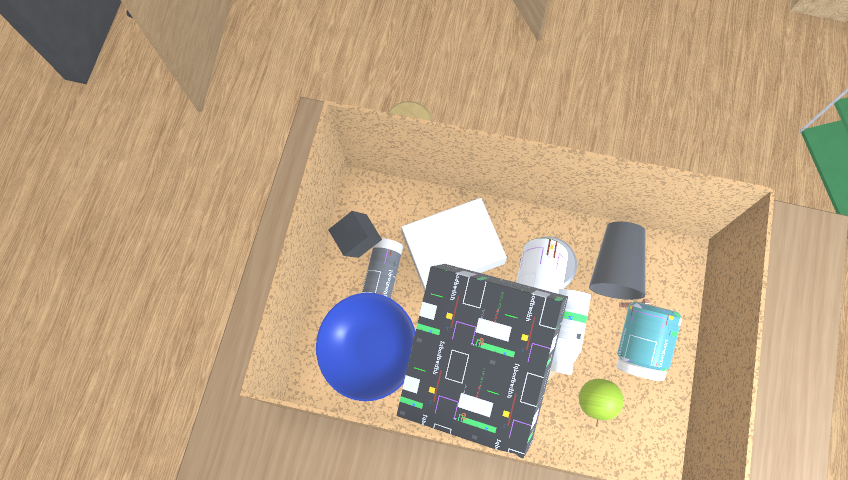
<question>Compute the depth of the box at (x=454, y=240) in camera coordinates. Report lengths in inches. Roughly is fine. Reply in plain English.</question>
<answer>43 in.</answer>
<question>What is the depth value of the cube at (x=354, y=234) (inches)? Roughly is fine. Reply in plain English.</question>
<answer>The depth is 42 in.</answer>
<question>i need the depth for the bowl at (x=365, y=346)
Report lengths in inches. Roughly is fine. Reply in plain English.</question>
<answer>It's about 41 in away.</answer>
<question>Using depth, how far is the box at (x=454, y=240) from pixel (x=550, y=392) (inches)? Roughly is fine. Reply in plain English.</question>
<answer>approx 11 in</answer>
<question>What depth would a depth sensor at the camera report for the bottle at (x=571, y=331) (inches)? Roughly is fine. Reply in plain English.</question>
<answer>I'd say 37 in.</answer>
